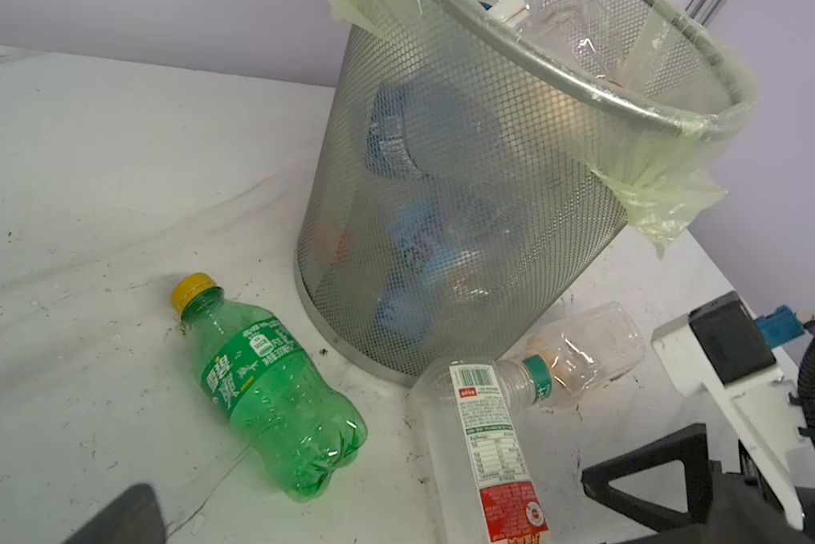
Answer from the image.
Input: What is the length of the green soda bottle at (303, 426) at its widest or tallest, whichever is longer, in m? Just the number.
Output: 0.160
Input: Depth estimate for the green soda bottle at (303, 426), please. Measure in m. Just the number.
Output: 0.326
